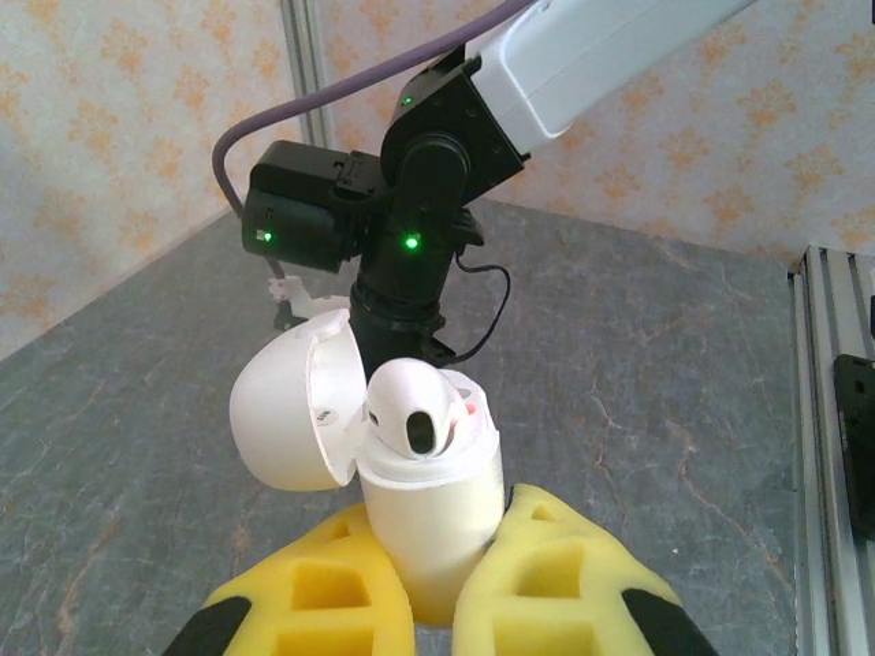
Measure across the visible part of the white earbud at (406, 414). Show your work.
Real size ≈ 1.3 cm
Endpoints: (387, 445), (436, 369)
Size in pixels = sqrt((436 - 387)^2 + (445 - 369)^2) = 90 px
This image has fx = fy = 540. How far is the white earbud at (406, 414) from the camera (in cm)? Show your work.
Distance from the camera = focal length * real size / size in pixels = 540 * 1.3 / 90 = 7.8 cm
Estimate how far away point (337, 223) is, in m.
0.31
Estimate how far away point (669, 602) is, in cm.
6.2
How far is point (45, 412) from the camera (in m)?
0.48
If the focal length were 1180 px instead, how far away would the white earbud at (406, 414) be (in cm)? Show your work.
Distance from the camera = focal length * real size / size in pixels = 1180 * 1.3 / 90 = 17.0 cm
